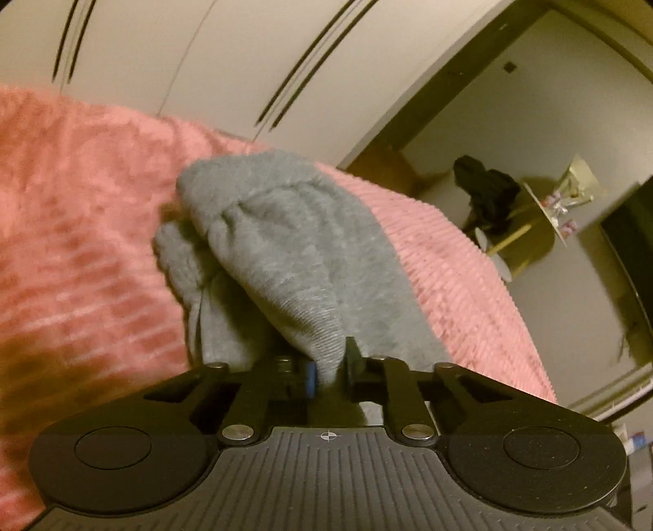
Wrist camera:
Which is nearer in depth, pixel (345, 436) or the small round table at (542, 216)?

pixel (345, 436)

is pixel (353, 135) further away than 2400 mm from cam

no

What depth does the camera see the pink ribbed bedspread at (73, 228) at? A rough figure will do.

163 mm

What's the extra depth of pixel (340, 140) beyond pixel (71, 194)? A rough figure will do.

1115 mm

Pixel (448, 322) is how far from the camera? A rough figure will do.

385 mm

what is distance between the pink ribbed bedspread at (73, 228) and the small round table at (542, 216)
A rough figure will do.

1859 mm

